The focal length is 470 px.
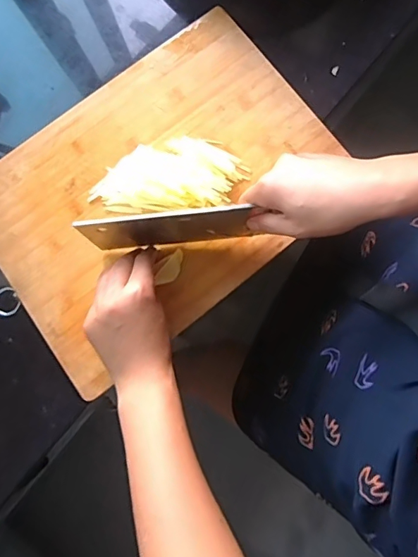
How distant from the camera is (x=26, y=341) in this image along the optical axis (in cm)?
52.8

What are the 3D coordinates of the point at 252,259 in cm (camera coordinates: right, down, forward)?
(4.6, -2.7, 49.5)

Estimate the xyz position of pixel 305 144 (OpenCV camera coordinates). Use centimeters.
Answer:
(10.7, -15.3, 49.6)

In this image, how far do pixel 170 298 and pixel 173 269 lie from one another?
1.15 inches

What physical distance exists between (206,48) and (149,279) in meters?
0.276

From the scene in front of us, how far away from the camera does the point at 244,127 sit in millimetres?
498

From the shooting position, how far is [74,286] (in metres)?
0.504

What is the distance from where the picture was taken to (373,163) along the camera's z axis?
0.351 meters

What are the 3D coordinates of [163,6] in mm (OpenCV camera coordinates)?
(-57, -342, 528)

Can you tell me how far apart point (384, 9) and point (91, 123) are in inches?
14.98

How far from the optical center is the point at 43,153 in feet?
1.670

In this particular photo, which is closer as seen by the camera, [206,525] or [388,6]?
[206,525]

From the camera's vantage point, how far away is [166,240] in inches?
19.59

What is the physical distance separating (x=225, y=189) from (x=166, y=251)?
0.293ft

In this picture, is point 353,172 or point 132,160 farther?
point 132,160

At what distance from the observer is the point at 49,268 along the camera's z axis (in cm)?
50.2

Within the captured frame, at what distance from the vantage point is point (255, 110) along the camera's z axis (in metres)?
0.498

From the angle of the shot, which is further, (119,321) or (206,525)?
(119,321)

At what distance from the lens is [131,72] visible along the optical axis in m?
0.508

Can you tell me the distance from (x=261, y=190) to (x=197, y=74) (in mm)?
208

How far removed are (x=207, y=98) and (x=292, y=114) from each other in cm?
9.7

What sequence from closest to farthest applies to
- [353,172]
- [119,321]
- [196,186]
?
[353,172], [119,321], [196,186]

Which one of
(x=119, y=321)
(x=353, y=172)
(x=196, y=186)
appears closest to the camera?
(x=353, y=172)
